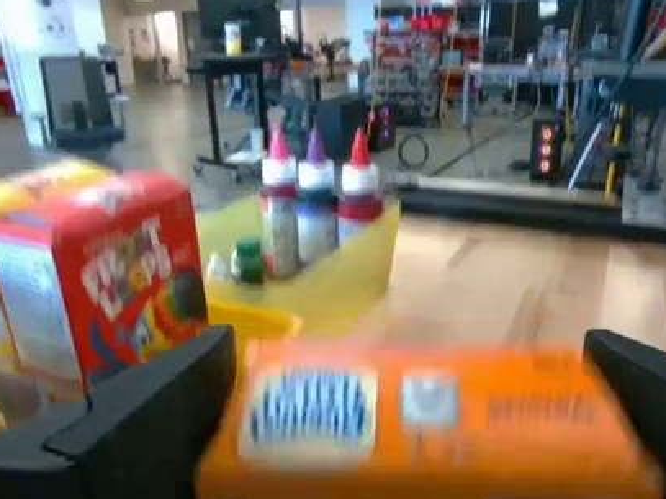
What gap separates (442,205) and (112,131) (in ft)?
14.09

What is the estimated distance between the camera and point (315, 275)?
29.7cm

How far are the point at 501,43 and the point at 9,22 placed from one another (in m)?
4.58

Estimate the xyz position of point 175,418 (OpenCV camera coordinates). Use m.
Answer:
(-0.024, 0.025, 0.081)

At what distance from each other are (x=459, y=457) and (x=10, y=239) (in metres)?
0.18

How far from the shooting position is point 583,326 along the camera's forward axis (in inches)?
13.97

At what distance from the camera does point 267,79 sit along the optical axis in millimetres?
4449

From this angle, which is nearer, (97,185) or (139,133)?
(97,185)

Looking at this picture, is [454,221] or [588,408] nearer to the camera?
[588,408]

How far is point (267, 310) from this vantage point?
271 millimetres

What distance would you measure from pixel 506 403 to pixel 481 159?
4676 mm

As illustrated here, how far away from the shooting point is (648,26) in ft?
2.97

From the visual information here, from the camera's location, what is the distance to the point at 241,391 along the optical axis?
0.09m

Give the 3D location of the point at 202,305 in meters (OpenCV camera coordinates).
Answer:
(-0.064, 0.027, 0.264)

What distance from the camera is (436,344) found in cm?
34.3

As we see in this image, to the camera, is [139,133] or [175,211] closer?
[175,211]

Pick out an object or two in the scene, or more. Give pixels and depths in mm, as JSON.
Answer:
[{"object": "box", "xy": [426, 439], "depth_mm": 80}]

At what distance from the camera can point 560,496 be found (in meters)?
0.08
